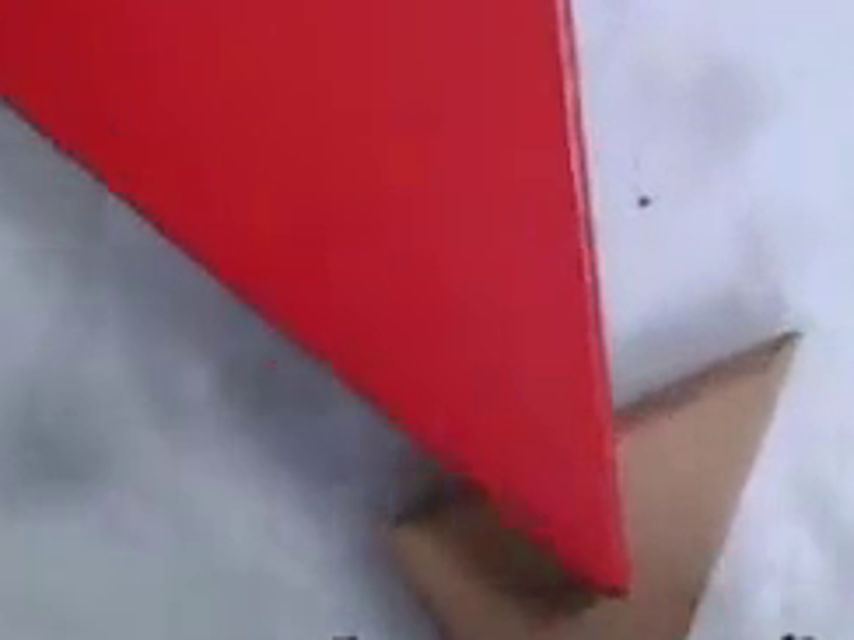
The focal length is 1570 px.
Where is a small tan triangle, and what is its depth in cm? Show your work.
Position in the image: (593, 638)
Opposite edges: (403, 514), (691, 625)
Size in the image = √((691 − 403)² + (625 − 514)²) = 309 px
True size ≈ 2.5 cm
Distance from the camera = focal length × true size / size in the image = 1570 × 2.5 / 309 = 12.7 cm
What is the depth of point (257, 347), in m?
0.129
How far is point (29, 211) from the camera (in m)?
0.128
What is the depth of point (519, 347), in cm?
12.0
